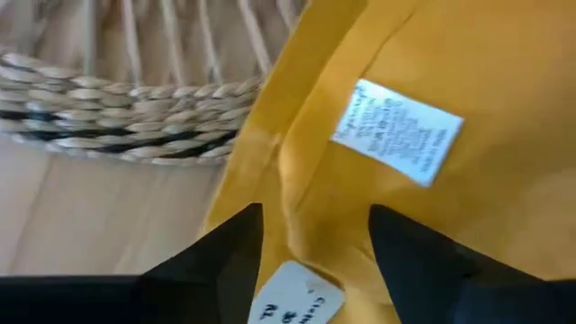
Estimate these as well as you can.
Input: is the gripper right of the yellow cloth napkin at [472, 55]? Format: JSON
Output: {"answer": false}
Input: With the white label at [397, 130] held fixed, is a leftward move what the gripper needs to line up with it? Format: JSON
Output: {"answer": false}
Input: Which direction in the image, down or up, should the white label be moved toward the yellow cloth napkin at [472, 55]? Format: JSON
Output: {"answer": "up"}
